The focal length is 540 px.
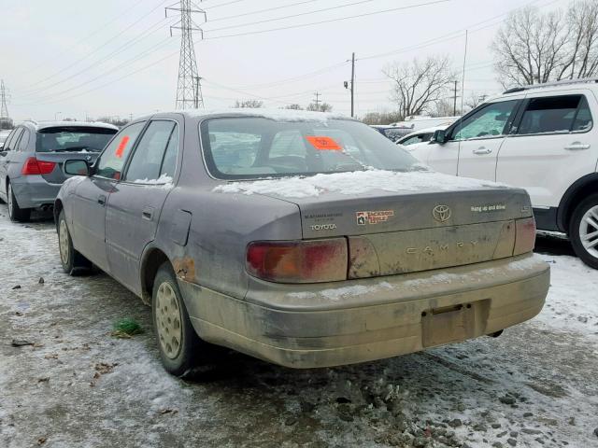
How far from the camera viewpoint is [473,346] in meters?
3.65

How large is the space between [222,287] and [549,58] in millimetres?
56453

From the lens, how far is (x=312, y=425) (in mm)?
2625

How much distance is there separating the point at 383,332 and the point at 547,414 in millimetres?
1066

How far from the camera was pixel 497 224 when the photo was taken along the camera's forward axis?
278 centimetres

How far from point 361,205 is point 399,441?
1095 millimetres

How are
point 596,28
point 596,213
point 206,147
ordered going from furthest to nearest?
point 596,28
point 596,213
point 206,147

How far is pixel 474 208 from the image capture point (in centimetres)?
267

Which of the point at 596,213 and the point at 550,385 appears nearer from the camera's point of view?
the point at 550,385

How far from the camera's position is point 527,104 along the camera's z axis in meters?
6.17

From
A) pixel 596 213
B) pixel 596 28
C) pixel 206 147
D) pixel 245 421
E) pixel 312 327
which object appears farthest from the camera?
pixel 596 28

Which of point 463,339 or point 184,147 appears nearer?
point 463,339

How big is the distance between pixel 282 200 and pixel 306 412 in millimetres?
1119

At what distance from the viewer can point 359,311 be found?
230cm

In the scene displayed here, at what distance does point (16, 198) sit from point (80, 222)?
4485 millimetres

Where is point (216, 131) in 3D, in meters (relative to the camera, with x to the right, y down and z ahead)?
(-0.50, -0.57, 3.28)

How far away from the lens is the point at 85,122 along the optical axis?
868 cm

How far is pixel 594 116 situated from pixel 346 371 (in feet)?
13.2

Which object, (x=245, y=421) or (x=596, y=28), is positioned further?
(x=596, y=28)

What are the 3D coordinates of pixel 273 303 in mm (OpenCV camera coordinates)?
(-109, 338, 2277)

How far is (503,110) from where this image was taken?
6445 millimetres

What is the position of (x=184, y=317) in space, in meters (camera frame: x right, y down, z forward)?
(-0.62, 0.51, 2.91)

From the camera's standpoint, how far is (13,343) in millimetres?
3645
